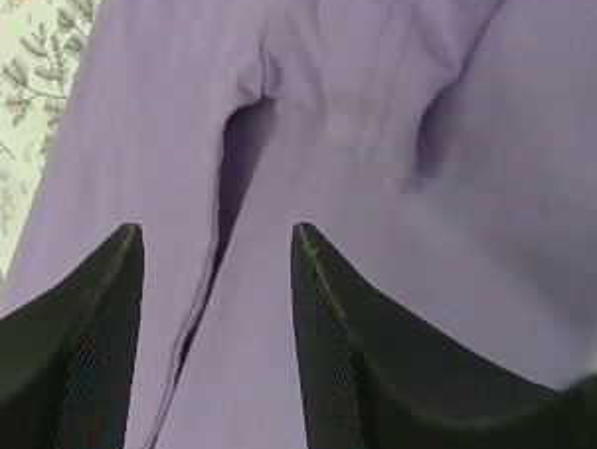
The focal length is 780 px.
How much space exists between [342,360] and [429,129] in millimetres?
151

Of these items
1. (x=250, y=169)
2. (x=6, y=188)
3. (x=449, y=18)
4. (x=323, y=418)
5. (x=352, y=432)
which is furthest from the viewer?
(x=6, y=188)

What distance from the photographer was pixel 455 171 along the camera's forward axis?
0.739 feet

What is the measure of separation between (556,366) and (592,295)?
2.1 centimetres

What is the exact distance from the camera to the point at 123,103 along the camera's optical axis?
31.2cm

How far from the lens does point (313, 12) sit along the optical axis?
25.4 cm

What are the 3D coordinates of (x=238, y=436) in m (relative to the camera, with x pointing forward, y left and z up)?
(0.262, 0.020, -0.069)

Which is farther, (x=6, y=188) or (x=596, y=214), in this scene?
(x=6, y=188)

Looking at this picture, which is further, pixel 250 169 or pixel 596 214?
pixel 250 169

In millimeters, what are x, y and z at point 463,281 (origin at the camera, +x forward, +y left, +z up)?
(224, -45, -15)

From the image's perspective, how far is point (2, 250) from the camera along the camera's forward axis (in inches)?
14.31

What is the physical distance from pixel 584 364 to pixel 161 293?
5.67 inches

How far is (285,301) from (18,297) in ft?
0.536

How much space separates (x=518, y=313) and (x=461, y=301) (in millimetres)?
16

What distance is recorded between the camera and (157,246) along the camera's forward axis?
0.290m

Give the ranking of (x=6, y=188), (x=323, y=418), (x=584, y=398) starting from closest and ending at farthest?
1. (x=584, y=398)
2. (x=323, y=418)
3. (x=6, y=188)

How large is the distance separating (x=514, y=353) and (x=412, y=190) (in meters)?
0.053

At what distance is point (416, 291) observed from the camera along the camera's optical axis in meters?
0.233

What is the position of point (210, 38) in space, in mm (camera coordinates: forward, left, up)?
(283, 33, 69)

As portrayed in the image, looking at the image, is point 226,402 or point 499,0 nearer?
point 499,0

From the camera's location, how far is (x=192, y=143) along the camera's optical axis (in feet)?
0.934

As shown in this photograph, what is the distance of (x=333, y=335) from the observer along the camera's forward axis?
9.5 cm

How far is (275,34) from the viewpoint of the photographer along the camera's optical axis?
0.264m
